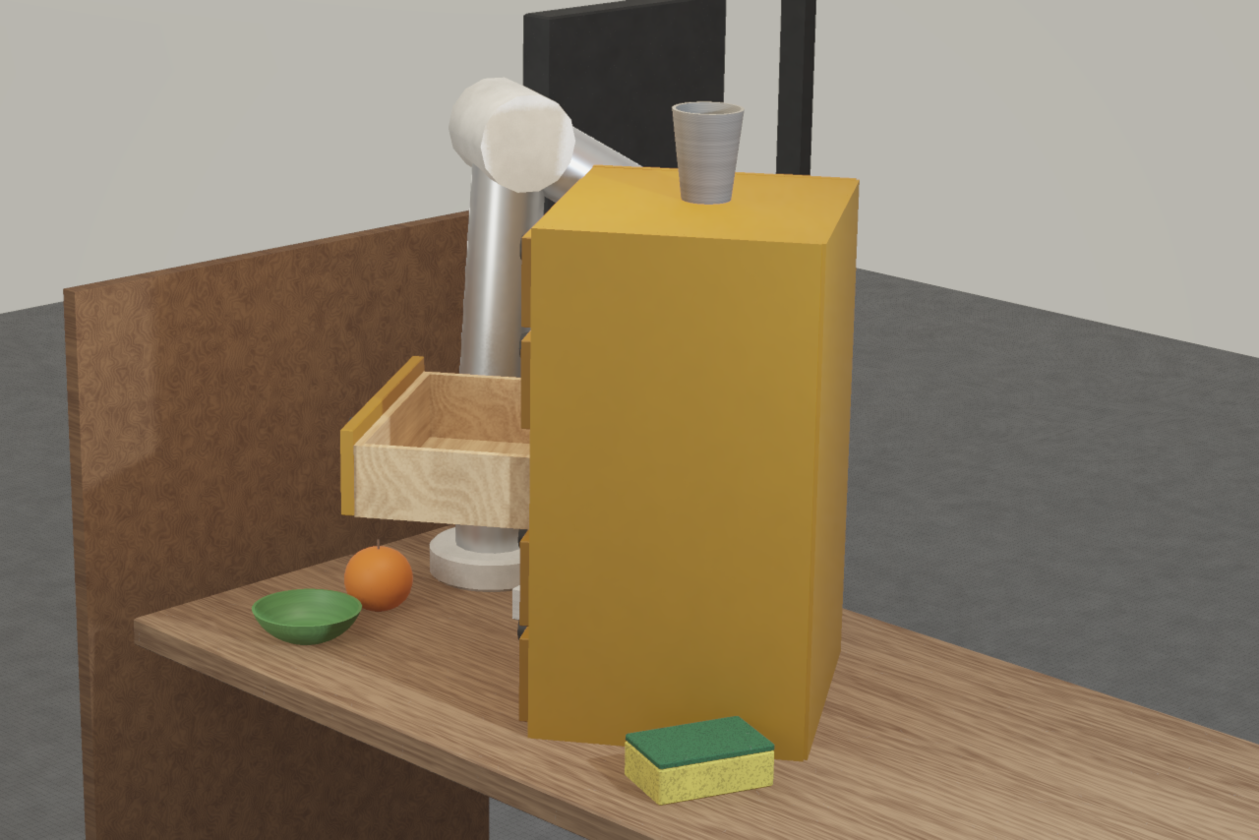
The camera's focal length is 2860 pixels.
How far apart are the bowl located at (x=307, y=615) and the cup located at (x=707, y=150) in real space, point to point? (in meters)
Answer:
0.68 m
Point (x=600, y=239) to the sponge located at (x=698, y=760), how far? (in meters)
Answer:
0.47 m
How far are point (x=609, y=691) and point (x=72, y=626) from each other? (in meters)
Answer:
2.96 m
